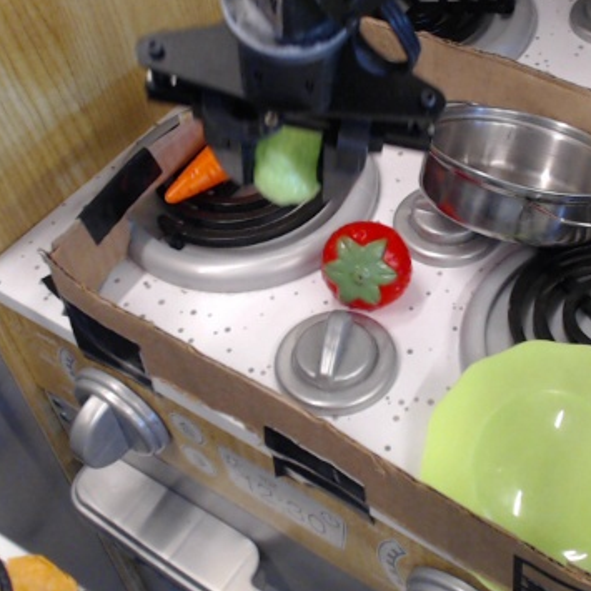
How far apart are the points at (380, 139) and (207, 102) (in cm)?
6.0
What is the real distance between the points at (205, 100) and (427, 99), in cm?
7.4
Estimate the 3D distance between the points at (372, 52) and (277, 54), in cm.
6.1
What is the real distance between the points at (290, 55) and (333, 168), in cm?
8.2
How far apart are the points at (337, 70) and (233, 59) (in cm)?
3.4
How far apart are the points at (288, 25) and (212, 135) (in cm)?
8.6
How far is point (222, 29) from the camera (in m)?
0.334
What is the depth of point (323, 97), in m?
0.319
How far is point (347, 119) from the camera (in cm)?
34.2
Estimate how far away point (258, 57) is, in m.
0.286
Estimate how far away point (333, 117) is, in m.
0.347
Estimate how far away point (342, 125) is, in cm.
34.6
